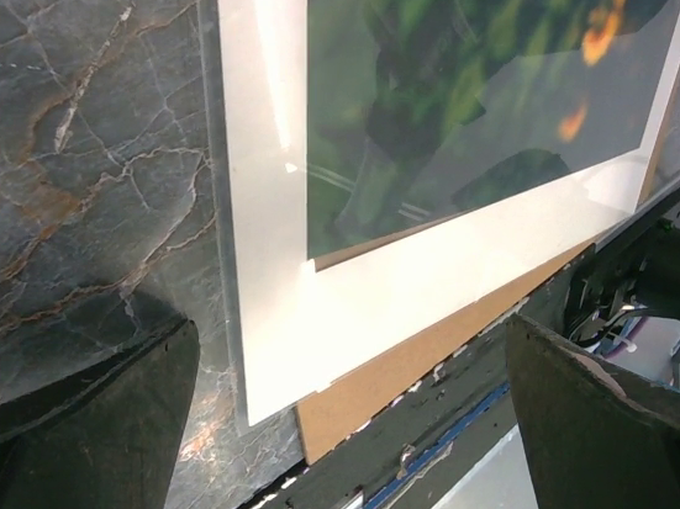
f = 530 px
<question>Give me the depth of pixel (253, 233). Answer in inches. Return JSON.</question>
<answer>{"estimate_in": 6.0}</answer>
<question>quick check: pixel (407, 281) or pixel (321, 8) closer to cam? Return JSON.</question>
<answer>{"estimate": "pixel (321, 8)"}</answer>
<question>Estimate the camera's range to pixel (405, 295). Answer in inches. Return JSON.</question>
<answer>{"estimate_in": 8.5}</answer>
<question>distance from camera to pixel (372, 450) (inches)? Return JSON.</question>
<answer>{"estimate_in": 9.8}</answer>
